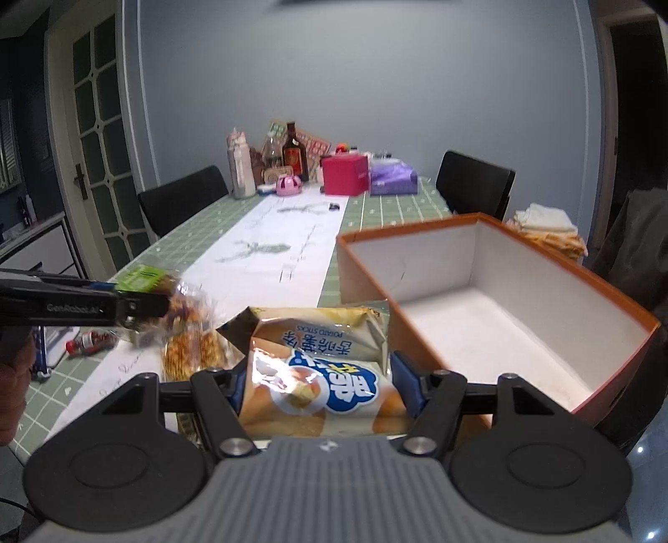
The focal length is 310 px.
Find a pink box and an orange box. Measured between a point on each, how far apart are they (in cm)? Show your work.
Pink box: pixel (344, 172), depth ≈ 93.4 cm
Orange box: pixel (483, 302), depth ≈ 41.1 cm
Gap in the image plane ≈ 40.7 cm
Depth gap = 93.4 - 41.1 = 52.3 cm
Total distance = √(gap in the image plane² + depth gap²) = √(40.7² + 52.3²) = 66.3 cm
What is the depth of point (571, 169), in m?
1.037
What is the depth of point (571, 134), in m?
0.958
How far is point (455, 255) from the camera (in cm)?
42.1
